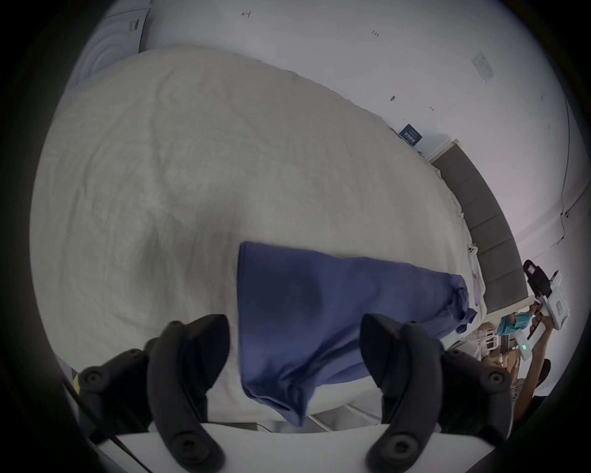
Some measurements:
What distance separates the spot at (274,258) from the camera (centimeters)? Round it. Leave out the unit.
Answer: 17
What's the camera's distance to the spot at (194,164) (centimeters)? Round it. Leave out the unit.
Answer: 18
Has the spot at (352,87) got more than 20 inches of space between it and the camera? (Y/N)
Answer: Y
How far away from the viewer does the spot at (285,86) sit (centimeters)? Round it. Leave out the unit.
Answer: 41
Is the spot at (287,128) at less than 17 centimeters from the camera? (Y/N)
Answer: N
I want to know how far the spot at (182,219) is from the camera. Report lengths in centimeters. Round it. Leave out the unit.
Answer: 15
